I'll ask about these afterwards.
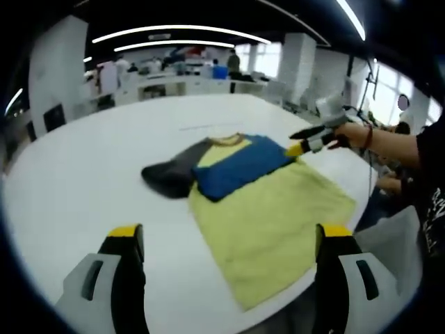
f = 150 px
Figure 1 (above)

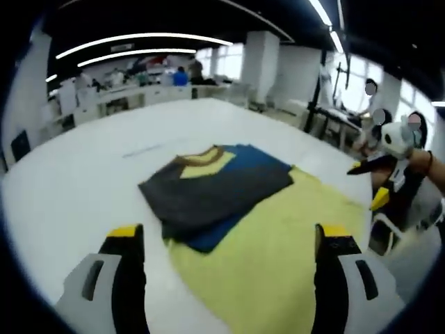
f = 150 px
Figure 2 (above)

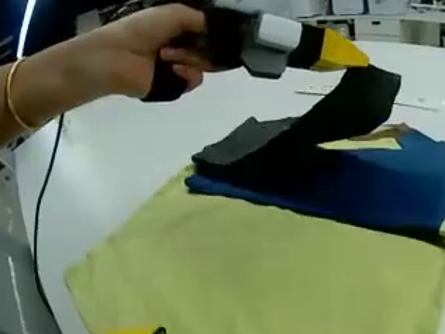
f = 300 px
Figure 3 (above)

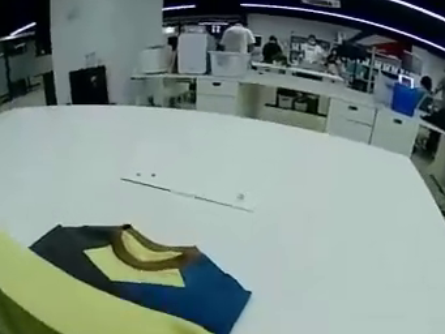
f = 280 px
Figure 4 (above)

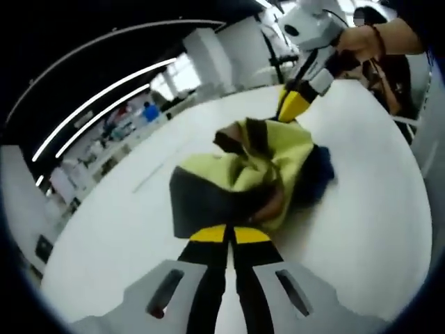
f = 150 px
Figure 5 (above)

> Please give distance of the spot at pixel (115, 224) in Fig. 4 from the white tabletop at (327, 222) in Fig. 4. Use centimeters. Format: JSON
{"value_cm": 37.1}
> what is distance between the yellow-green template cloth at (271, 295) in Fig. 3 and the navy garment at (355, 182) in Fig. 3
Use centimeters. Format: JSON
{"value_cm": 15.2}
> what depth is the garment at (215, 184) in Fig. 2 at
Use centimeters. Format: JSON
{"value_cm": 28.5}
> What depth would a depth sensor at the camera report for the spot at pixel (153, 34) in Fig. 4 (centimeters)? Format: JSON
{"value_cm": 311.1}
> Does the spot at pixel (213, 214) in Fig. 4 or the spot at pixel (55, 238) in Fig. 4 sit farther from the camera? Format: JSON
{"value": "spot at pixel (213, 214) in Fig. 4"}
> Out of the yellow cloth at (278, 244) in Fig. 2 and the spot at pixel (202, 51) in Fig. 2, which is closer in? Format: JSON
{"value": "yellow cloth at (278, 244) in Fig. 2"}
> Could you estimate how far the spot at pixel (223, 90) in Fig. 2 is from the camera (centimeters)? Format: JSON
{"value_cm": 261.1}
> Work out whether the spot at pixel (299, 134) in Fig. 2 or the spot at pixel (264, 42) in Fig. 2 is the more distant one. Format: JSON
{"value": "spot at pixel (264, 42) in Fig. 2"}
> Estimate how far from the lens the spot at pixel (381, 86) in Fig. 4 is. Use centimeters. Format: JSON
{"value_cm": 239.9}
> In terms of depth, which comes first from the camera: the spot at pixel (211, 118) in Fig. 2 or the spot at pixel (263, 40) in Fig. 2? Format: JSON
{"value": "spot at pixel (211, 118) in Fig. 2"}
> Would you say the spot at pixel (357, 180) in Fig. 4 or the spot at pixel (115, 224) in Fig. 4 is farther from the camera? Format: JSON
{"value": "spot at pixel (357, 180) in Fig. 4"}
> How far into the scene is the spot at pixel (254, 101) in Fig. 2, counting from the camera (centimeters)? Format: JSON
{"value_cm": 346.6}
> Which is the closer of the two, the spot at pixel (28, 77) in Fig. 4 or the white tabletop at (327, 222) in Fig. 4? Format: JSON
{"value": "white tabletop at (327, 222) in Fig. 4"}
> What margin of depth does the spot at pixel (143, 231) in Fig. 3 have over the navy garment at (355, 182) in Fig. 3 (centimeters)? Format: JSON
{"value_cm": 5.6}
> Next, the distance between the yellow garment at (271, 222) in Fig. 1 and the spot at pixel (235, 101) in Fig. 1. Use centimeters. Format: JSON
{"value_cm": 88.5}
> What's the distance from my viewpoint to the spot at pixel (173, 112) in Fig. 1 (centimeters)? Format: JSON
{"value_cm": 66.5}
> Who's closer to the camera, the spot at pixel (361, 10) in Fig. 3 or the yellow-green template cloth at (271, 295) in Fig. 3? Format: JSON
{"value": "yellow-green template cloth at (271, 295) in Fig. 3"}
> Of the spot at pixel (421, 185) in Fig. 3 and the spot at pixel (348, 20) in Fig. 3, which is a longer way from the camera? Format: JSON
{"value": "spot at pixel (348, 20) in Fig. 3"}
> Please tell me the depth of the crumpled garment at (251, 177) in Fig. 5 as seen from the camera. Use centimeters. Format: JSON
{"value_cm": 11.8}
